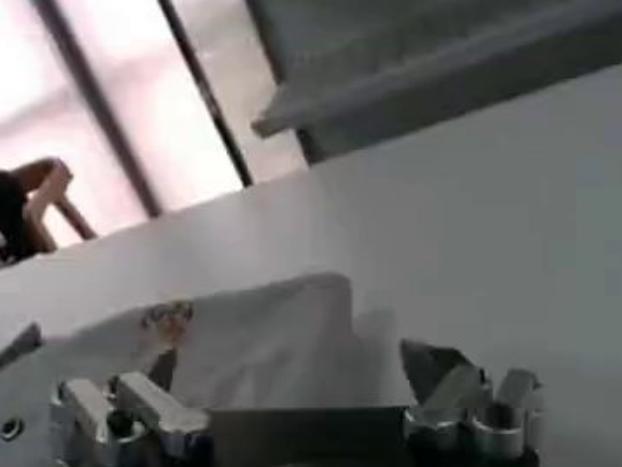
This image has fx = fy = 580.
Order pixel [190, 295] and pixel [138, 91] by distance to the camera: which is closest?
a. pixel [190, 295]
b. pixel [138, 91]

a.

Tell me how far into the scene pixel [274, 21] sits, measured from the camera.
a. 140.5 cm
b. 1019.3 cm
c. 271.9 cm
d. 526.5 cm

a.

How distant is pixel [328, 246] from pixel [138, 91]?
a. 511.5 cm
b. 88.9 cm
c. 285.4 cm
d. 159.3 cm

d.

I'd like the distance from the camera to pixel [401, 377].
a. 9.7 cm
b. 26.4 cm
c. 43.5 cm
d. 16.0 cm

b.

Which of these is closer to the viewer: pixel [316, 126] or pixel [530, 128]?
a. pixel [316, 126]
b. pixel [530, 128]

b.

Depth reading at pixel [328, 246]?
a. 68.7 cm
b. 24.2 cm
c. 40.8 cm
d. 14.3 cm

c.

